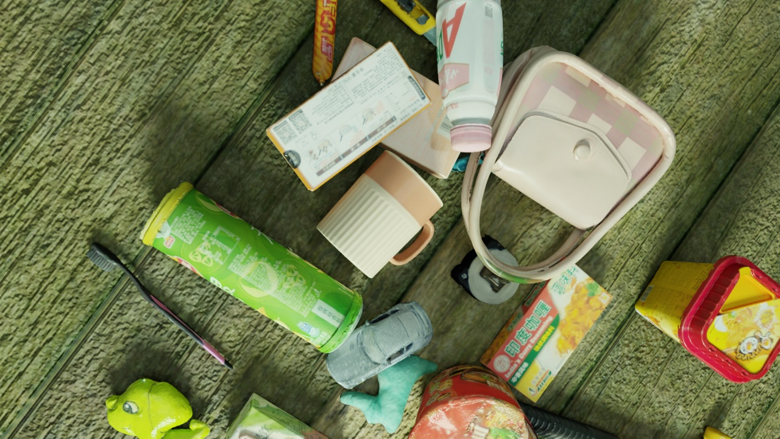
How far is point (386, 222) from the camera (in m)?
0.54
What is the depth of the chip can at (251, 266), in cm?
55.7
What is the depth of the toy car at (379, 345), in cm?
59.7
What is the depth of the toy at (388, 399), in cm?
61.7
